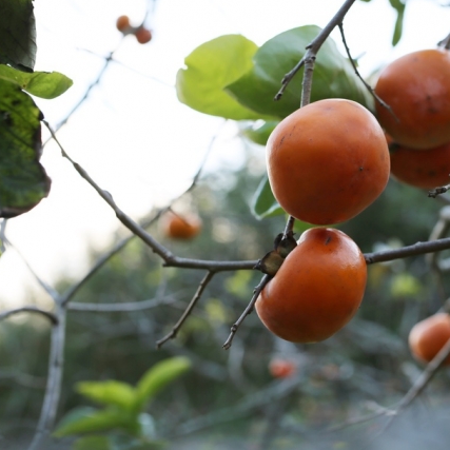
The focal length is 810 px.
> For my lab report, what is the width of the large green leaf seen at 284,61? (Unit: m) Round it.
0.05 meters
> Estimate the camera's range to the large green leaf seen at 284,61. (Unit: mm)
509 millimeters
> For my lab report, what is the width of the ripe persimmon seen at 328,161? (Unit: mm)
64 millimeters
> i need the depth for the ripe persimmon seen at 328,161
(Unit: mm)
411 millimeters
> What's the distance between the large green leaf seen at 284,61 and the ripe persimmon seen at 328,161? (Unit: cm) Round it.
12 centimeters
